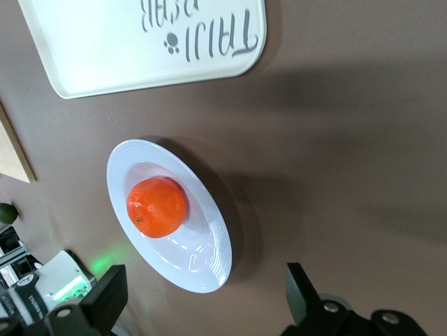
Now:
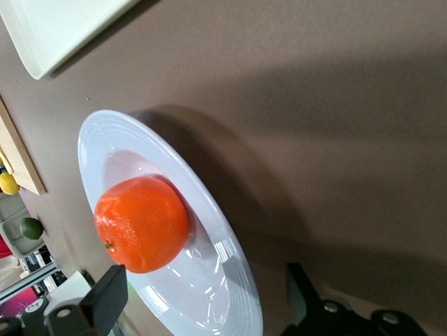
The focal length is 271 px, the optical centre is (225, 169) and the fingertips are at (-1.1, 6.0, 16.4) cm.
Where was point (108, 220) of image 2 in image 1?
[141, 205]
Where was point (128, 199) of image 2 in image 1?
[153, 192]
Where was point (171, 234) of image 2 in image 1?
[178, 213]
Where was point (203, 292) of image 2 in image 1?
[194, 250]
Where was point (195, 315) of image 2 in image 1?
[186, 265]
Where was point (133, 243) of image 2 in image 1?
[157, 218]
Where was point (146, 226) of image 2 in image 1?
[164, 208]
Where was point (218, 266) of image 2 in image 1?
[206, 232]
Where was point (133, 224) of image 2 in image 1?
[157, 207]
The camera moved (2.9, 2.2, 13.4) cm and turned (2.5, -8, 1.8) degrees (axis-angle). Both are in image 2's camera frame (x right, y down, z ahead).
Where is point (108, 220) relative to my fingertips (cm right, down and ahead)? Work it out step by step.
In image 1: (141, 205)
Lens distortion: small
With the camera's turn undone = (141, 205) rotated by (-2.5, 8, -1.8) degrees = (182, 218)
Parallax in x = 182 - 108 = 74 px
Pixels from centre = 182 - 225 = -43 px
Depth = (focal length · move right - pixels from centre · move ahead) / parallax = (271 · 2.9 - (-43) · 13.4) / 74 = (785.9 - (-576.2)) / 74 = 1362.1 / 74 = 18.4 cm
Right of the camera = (x - centre x) · depth / focal length = (108 - 225) · 18.4 / 271 = -7.9 cm
Down from the camera = (y - centre y) · depth / focal length = (220 - 169) · 18.4 / 271 = 3.5 cm
From the fingertips = (right, down, depth) - fingertips = (-7.9, 3.5, 18.4) - (-1.1, 6.0, 16.4) = (-6.8, -2.5, 2.0) cm
Is that point where the fingertips would close? no
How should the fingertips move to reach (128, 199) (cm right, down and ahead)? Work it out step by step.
In image 1: (153, 192)
Lens distortion: small
With the camera's turn undone = (153, 192) rotated by (-2.5, 8, -1.8) degrees = (193, 205)
Parallax in x = 193 - 128 = 65 px
Pixels from centre = 193 - 225 = -32 px
Depth = (focal length · move right - pixels from centre · move ahead) / parallax = (271 · 2.9 - (-32) · 13.4) / 65 = (785.9 - (-428.8)) / 65 = 1214.7 / 65 = 18.7 cm
Right of the camera = (x - centre x) · depth / focal length = (128 - 225) · 18.7 / 271 = -6.7 cm
Down from the camera = (y - centre y) · depth / focal length = (199 - 169) · 18.7 / 271 = 2.1 cm
From the fingertips = (right, down, depth) - fingertips = (-6.7, 2.1, 18.7) - (-1.1, 6.0, 16.4) = (-5.6, -3.9, 2.3) cm
Is that point where the fingertips would close? no
